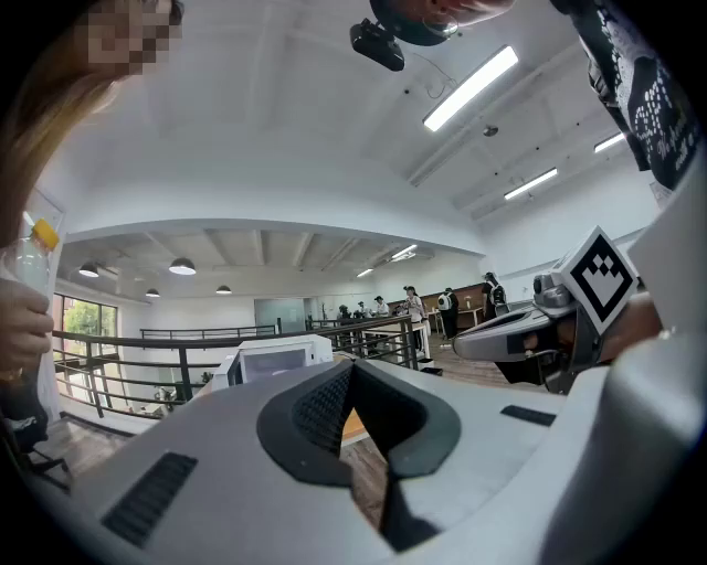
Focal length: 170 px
Looking through the camera, the surface at <478, 181> is about 2.76 metres away.
Looking through the camera, the microwave at <273, 358> is about 0.66 metres away.
Looking through the camera, the surface at <249, 164> is about 1.58 metres away.
Looking through the camera, the surface at <305, 147> is about 1.96 metres away.
Looking through the camera, the surface at <278, 190> is about 1.69 metres away.
Looking through the camera, the surface at <347, 210> is about 2.05 metres away.
Seen from the camera, the surface at <435, 144> lies at a depth of 2.12 metres.
